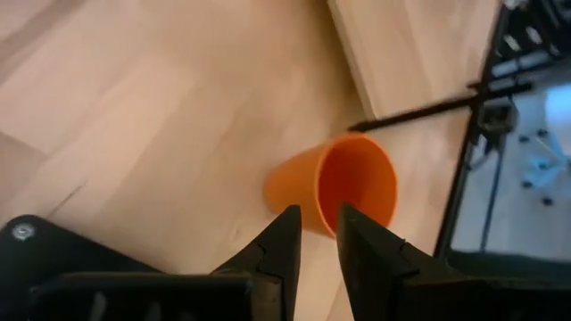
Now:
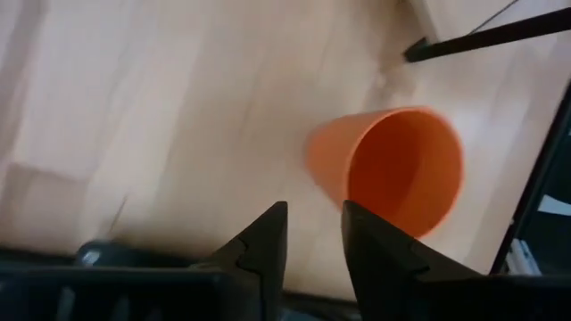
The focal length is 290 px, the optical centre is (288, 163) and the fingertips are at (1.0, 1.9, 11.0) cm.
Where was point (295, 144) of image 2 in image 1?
[255, 184]
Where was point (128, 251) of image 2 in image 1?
[71, 236]
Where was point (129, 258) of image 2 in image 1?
[72, 242]
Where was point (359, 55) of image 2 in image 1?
[318, 120]
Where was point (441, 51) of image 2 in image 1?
[378, 124]
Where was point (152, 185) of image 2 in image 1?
[114, 181]
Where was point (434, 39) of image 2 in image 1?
[372, 117]
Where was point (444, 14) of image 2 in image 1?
[379, 102]
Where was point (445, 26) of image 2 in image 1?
[380, 110]
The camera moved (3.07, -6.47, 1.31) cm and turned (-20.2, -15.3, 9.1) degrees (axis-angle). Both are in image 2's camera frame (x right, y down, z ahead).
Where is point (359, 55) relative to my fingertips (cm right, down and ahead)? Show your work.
Match in image 1: (318, 120)
Lens distortion: small
With the camera's turn undone = (318, 120) rotated by (20.2, 15.3, -9.1) degrees = (393, -15)
Parallax in y = -15 - 55 = -70 px
Pixels from centre = -15 - 163 = -178 px
Depth = (focal length * move down - pixels from centre * move ahead) / parallax = (290 * (-6.47) - (-178) * 1.31) / (-70) = (-1876.3 - (-233.18)) / (-70) = -1643.12 / (-70) = 23.5 cm
Right of the camera = (x - centre x) * depth / focal length = (359 - 288) * 23.5 / 290 = 5.8 cm
Down from the camera = (y - centre y) * depth / focal length = (55 - 163) * 23.5 / 290 = -8.8 cm
Offset = (right, down, depth) - fingertips = (5.8, -8.8, 23.5) - (1.0, 1.9, 11.0) = (4.8, -10.7, 12.5) cm
Would the fingertips close on that exact spot? no
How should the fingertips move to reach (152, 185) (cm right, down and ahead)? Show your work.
Match in image 1: (114, 181)
Lens distortion: small
With the camera's turn undone = (114, 181) rotated by (20.2, 15.3, -9.1) degrees = (201, 100)
Parallax in y = 100 - 185 = -85 px
Pixels from centre = 100 - 163 = -63 px
Depth = (focal length * move down - pixels from centre * move ahead) / parallax = (290 * (-6.47) - (-63) * 1.31) / (-85) = (-1876.3 - (-82.53)) / (-85) = -1793.77 / (-85) = 21.1 cm
Right of the camera = (x - centre x) * depth / focal length = (152 - 288) * 21.1 / 290 = -9.9 cm
Down from the camera = (y - centre y) * depth / focal length = (185 - 163) * 21.1 / 290 = 1.6 cm
Offset = (right, down, depth) - fingertips = (-9.9, 1.6, 21.1) - (1.0, 1.9, 11.0) = (-10.9, -0.3, 10.1) cm
Would the fingertips close on that exact spot? no
